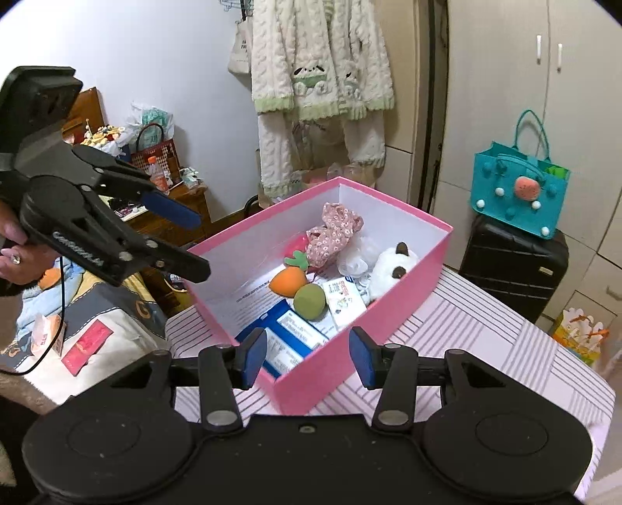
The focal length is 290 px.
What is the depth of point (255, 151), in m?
1.490
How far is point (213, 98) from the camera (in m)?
1.174
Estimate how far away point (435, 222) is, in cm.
33.8
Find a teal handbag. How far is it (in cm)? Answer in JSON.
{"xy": [517, 188], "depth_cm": 60.6}
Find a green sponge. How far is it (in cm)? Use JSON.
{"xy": [310, 300], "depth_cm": 35.4}
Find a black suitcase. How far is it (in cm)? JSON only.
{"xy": [515, 265], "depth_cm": 70.8}
